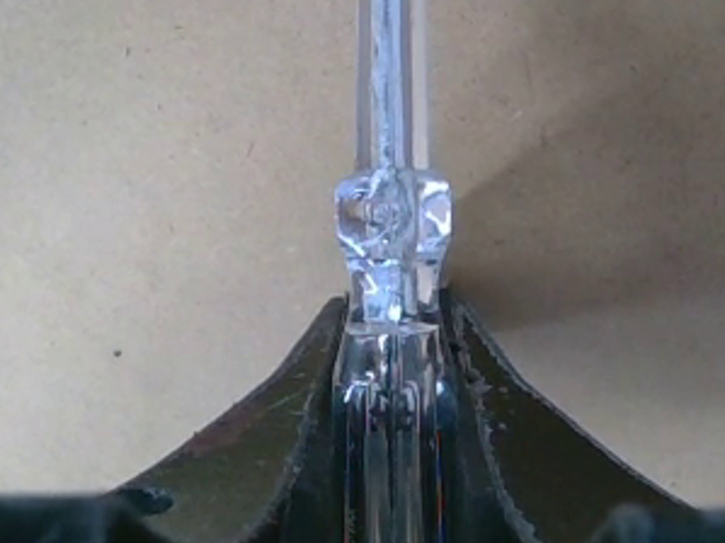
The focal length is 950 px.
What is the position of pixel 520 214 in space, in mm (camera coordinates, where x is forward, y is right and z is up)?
(140, 23, 9)

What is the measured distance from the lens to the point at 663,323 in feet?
0.46

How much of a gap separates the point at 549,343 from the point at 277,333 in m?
0.05

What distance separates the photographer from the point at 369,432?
0.316 ft

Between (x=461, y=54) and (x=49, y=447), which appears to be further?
(x=49, y=447)

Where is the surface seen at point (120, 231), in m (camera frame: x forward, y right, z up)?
(0.178, -0.044, 0.008)

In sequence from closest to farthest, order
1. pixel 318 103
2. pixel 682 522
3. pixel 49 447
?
pixel 682 522 → pixel 318 103 → pixel 49 447

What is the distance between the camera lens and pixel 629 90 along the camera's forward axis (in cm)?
12.1

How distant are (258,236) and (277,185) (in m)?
0.01

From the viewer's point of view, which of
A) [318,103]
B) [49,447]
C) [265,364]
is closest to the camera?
[318,103]

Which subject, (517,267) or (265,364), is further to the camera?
(265,364)

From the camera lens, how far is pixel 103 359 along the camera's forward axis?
0.668 feet

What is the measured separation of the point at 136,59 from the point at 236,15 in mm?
22

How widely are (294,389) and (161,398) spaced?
4.04 inches

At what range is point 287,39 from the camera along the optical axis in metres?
0.14

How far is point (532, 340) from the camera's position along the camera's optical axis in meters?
0.15

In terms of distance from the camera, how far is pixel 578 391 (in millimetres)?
155

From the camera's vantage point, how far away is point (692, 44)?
4.50 inches

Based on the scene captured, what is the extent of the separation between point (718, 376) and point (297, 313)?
0.07 meters

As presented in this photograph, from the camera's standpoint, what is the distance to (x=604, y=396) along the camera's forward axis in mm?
154

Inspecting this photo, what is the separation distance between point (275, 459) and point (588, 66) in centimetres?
6.7

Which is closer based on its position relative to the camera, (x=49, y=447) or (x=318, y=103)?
(x=318, y=103)

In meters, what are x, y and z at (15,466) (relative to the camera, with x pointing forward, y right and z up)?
(0.245, -0.085, -0.048)
